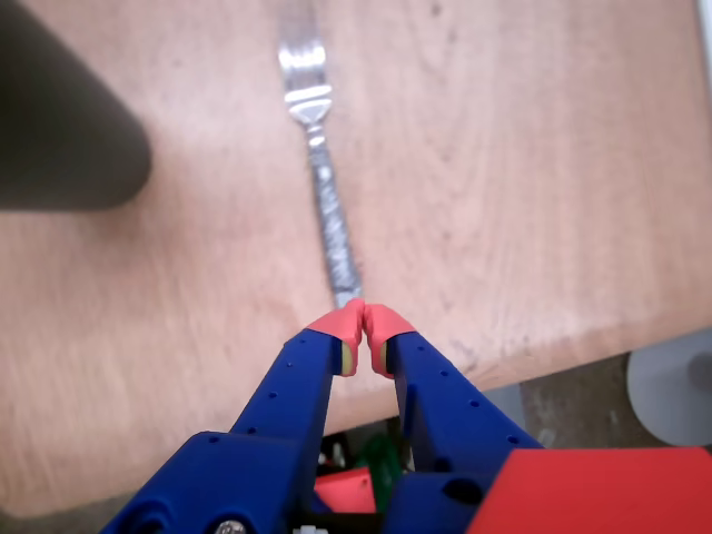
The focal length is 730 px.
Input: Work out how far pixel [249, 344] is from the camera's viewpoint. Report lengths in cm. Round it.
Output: 32 cm
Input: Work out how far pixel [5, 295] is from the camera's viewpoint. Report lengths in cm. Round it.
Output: 30 cm
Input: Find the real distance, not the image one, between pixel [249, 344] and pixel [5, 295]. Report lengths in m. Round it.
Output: 0.11 m
